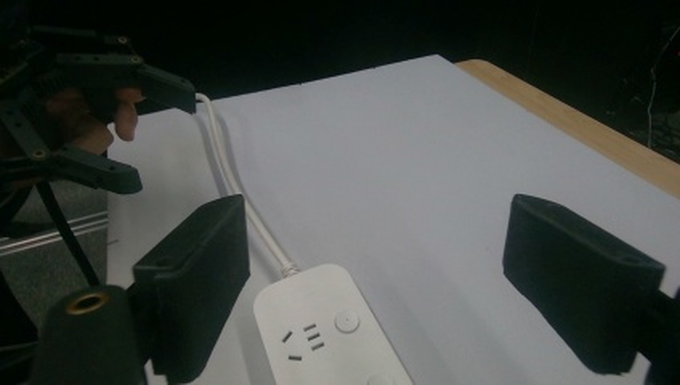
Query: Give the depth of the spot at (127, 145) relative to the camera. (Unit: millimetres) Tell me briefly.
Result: Somewhere near 398 millimetres.
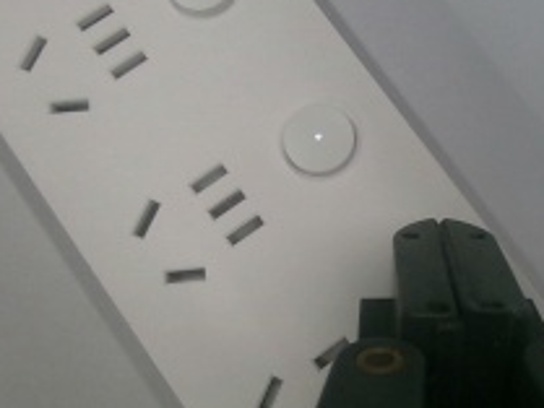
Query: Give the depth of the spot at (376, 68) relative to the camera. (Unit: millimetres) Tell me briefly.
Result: Somewhere near 146 millimetres.
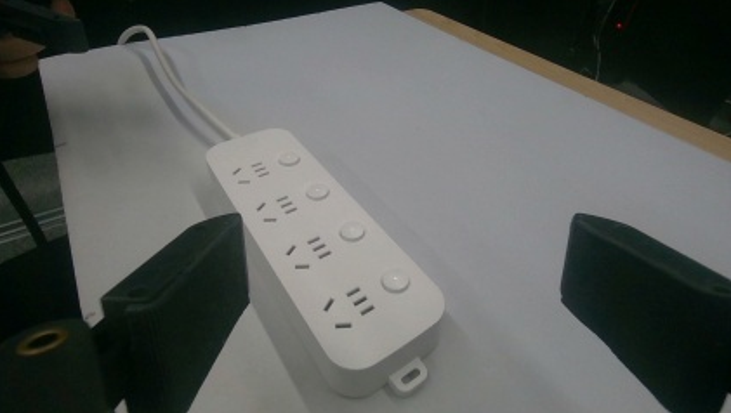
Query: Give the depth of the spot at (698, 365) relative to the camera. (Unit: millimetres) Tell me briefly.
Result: Somewhere near 65 millimetres.
